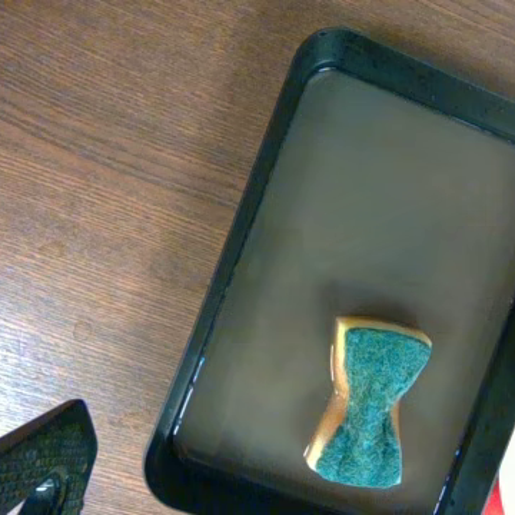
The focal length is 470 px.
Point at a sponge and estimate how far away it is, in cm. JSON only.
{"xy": [379, 351], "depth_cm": 26.3}
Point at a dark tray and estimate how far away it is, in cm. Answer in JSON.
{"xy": [425, 188], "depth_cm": 29.1}
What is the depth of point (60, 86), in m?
0.268
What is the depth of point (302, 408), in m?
0.286
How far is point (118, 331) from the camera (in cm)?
27.5
